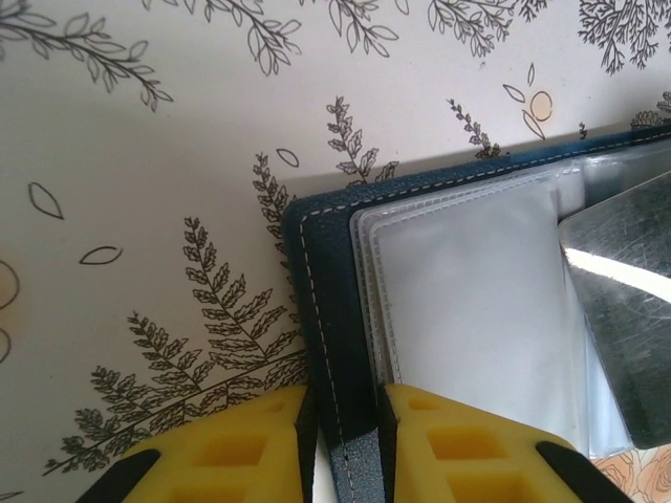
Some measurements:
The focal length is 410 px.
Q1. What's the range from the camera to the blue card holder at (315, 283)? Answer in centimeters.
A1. About 8.4 centimeters from the camera.

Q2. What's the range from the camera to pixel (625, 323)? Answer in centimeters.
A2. About 10.9 centimeters from the camera.

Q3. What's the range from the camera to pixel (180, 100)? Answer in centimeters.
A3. About 7.3 centimeters from the camera.

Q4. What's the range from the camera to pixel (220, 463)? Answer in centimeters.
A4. About 7.1 centimeters from the camera.

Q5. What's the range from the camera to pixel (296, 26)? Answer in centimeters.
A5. About 7.8 centimeters from the camera.

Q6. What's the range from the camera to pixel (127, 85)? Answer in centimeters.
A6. About 6.9 centimeters from the camera.

